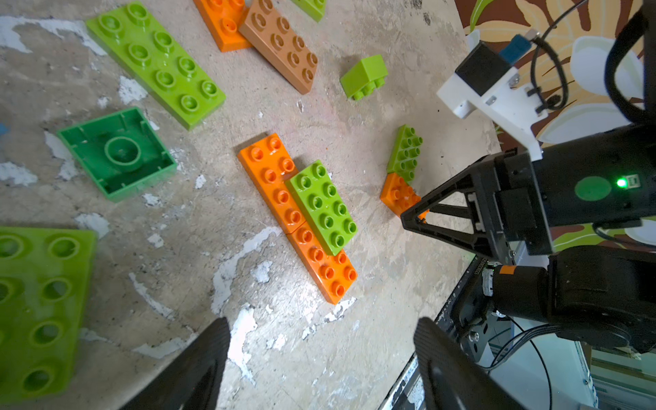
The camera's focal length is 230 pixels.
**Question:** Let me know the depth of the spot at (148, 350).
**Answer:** 120 millimetres

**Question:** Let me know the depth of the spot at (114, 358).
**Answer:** 113 millimetres

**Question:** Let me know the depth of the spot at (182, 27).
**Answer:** 151 millimetres

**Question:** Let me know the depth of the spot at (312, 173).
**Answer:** 171 millimetres

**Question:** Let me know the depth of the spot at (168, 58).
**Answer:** 135 millimetres

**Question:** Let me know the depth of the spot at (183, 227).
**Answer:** 137 millimetres

